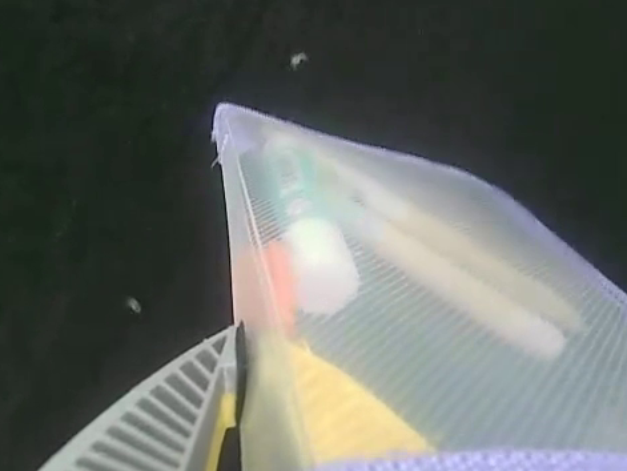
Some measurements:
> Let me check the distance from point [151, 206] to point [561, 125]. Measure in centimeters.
18.8 centimeters
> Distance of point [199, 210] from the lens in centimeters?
25.3 centimeters
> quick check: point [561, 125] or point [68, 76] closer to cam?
Point [68, 76]
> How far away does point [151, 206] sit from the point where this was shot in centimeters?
24.9 centimeters
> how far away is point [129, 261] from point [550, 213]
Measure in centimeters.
19.0 centimeters
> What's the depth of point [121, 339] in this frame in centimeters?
24.7 centimeters
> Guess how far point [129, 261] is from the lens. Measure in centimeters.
24.8 centimeters
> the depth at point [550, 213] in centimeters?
28.4 centimeters
